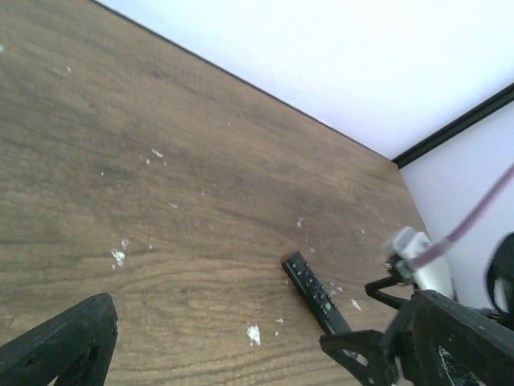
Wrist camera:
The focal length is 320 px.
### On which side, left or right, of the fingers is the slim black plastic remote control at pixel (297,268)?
Right, I think.

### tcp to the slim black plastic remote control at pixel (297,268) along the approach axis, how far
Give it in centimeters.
I'd say 26.3 cm.

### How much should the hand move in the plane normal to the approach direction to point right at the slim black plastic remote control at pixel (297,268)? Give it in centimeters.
Shift 4.8 cm right and 19.0 cm down.

